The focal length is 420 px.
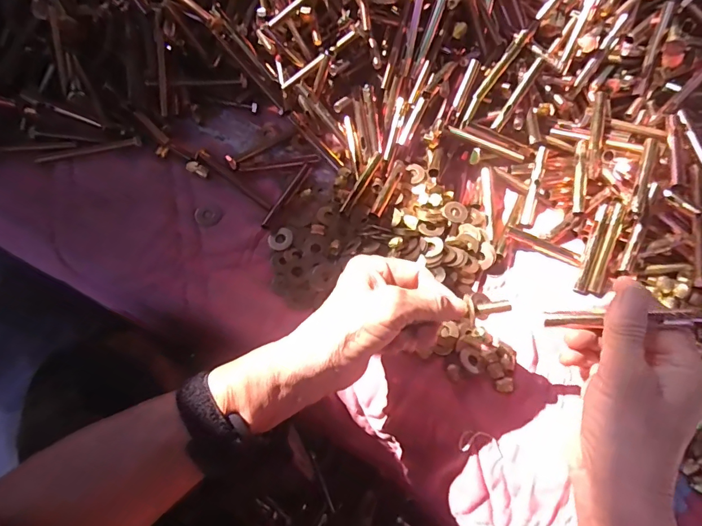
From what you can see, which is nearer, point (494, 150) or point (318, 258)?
point (318, 258)

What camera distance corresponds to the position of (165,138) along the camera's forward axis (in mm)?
439

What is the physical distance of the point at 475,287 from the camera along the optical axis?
0.402 metres

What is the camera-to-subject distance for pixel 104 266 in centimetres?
38.6

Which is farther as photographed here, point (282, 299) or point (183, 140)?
point (183, 140)

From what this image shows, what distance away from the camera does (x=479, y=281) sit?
405 millimetres

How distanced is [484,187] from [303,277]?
214 millimetres

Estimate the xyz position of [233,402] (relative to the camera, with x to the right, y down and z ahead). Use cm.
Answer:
(-7.2, 8.5, 25.6)

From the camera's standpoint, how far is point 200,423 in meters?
0.250

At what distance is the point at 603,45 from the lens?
1.398 ft

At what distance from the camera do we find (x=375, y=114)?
0.445 meters

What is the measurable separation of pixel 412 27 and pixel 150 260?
340 millimetres

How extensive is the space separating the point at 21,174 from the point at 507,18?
1.701 feet

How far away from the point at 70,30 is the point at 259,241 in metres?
0.287

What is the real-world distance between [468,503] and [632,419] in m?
0.184

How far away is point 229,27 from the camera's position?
1.410 feet

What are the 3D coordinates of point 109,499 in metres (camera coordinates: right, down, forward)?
(-0.138, 0.136, 0.241)

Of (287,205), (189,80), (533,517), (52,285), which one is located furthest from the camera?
(52,285)

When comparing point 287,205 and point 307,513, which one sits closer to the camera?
point 287,205

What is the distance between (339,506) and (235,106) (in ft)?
1.841

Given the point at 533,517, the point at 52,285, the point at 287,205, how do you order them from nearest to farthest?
the point at 533,517
the point at 287,205
the point at 52,285

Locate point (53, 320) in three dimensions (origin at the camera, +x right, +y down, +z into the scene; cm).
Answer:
(-41.7, 8.0, 58.9)

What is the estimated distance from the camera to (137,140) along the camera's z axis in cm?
42.5
